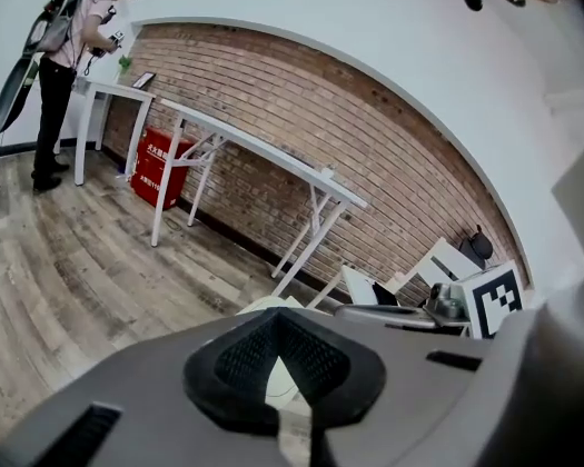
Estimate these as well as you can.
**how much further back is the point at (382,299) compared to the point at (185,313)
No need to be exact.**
approximately 12 cm

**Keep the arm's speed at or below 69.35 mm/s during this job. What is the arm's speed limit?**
69.35 mm/s

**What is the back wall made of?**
The back wall is mostly brick.

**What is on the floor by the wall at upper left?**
A red box with white writing

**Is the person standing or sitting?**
Standing

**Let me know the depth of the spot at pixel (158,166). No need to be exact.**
approximately 88 cm

